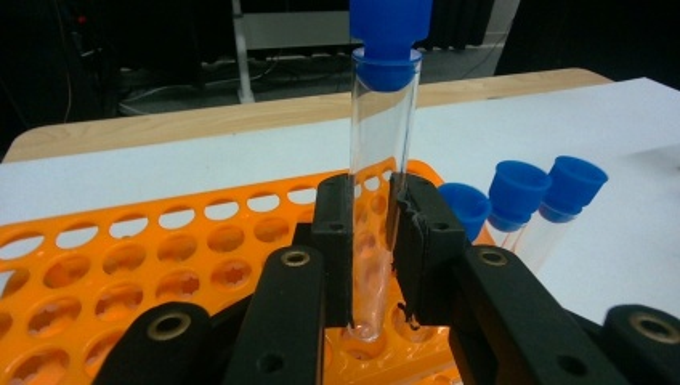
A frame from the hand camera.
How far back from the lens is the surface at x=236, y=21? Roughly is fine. It's 56 inches away.
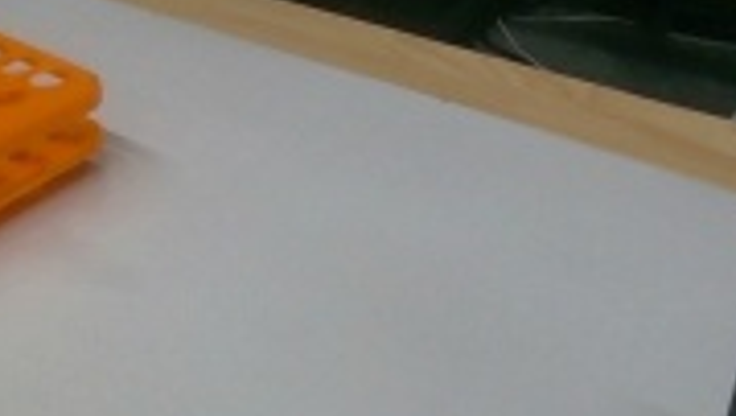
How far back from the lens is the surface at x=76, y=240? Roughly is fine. It's 14 inches away.
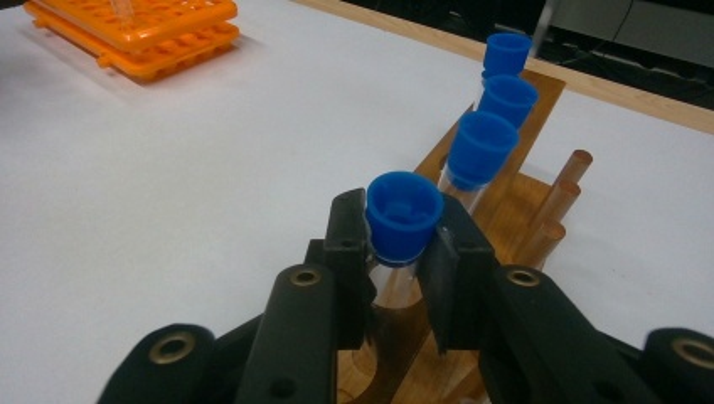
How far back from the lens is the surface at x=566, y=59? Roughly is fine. It's 69 inches away.
